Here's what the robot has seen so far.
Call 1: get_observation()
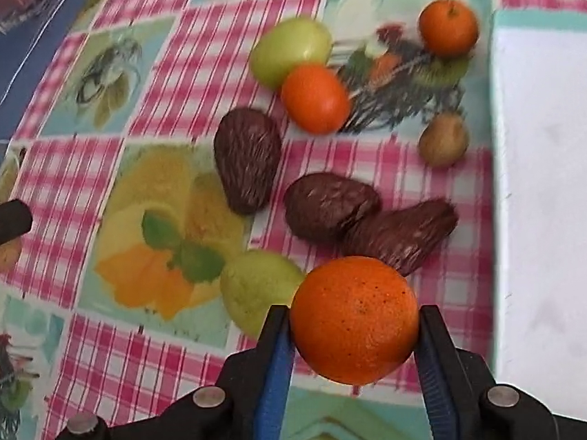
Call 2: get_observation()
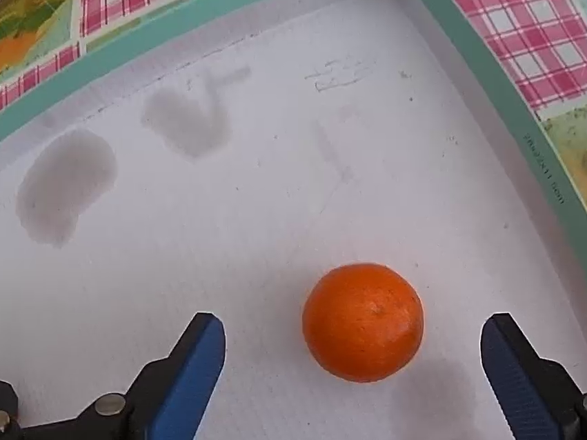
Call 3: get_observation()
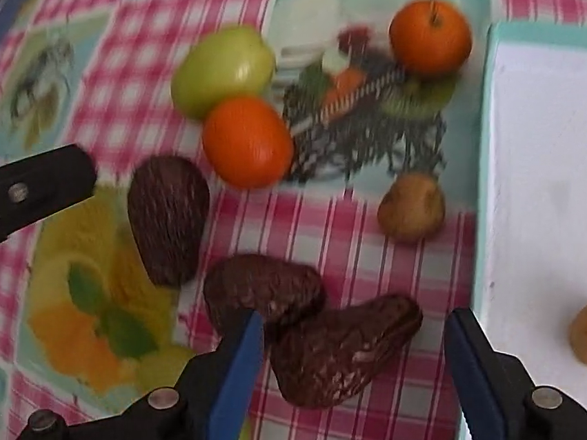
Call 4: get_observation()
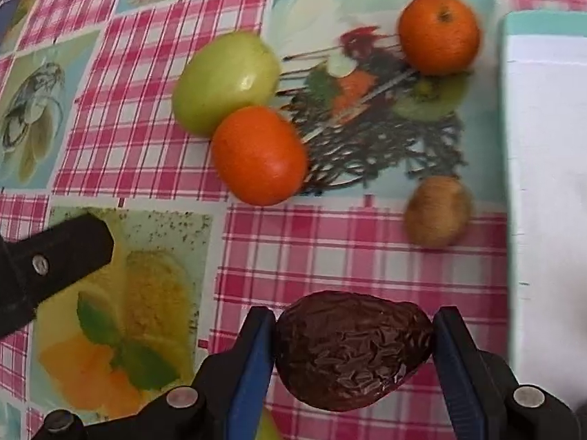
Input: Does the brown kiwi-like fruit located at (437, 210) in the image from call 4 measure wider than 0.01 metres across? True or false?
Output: True
